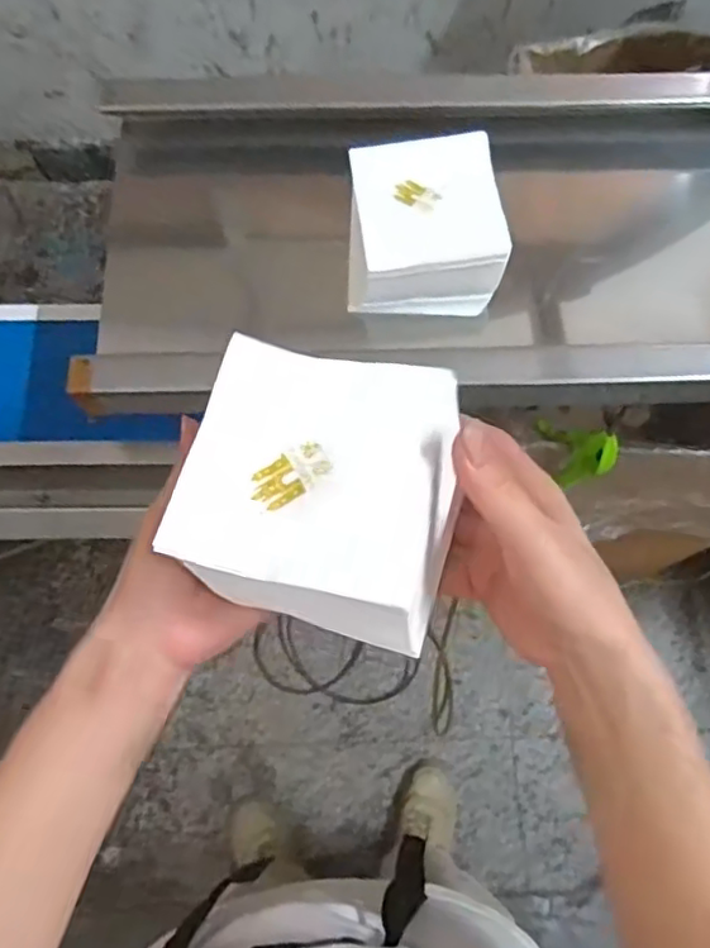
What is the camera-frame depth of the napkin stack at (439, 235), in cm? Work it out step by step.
Edges: (431, 137), (431, 317)
Real size parallel to the image plane ≈ 15.3 cm
Size in pixels = 317 - 137 = 180 px
Focal length ≈ 720 px
Depth = focal length × real size / size in pixels = 720 × 15.3 / 180 = 61.2 cm
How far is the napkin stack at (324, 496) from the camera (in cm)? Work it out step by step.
Edges: (184, 459), (450, 537)
Real size parallel to the image plane ≈ 14.1 cm
Size in pixels = √((450 - 184)² + (537 - 459)²) = 277 px
Depth = focal length × real size / size in pixels = 720 × 14.1 / 277 = 36.6 cm
